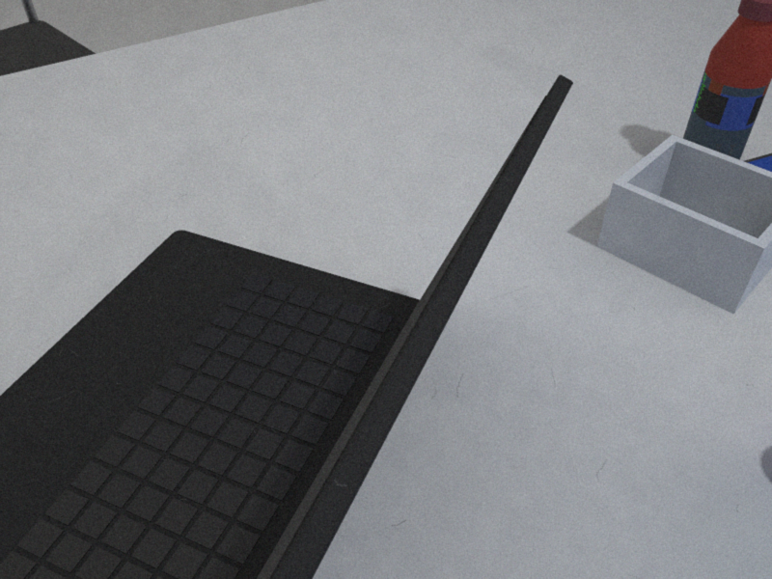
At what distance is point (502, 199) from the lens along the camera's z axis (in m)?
0.264

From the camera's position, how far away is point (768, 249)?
456 millimetres

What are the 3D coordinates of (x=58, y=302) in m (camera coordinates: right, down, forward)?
(-0.237, 0.009, 0.499)

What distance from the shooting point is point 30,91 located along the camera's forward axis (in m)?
0.738

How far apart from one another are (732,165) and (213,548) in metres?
0.442

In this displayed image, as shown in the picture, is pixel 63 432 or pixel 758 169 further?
pixel 758 169

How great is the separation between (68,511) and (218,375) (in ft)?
0.366

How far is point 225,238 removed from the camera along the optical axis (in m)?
0.550

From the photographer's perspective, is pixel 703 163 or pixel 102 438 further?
pixel 703 163

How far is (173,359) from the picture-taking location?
442mm

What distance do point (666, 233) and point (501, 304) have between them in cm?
12.6

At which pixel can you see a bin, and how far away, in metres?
(686, 234), 0.474 metres

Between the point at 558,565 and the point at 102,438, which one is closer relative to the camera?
the point at 558,565

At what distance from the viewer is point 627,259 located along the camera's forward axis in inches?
20.51

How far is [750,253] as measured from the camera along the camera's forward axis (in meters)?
0.448

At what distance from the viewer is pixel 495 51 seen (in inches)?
31.16

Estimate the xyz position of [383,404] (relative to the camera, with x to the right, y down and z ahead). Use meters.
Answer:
(-0.001, 0.032, 0.193)

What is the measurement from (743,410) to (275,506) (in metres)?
0.285
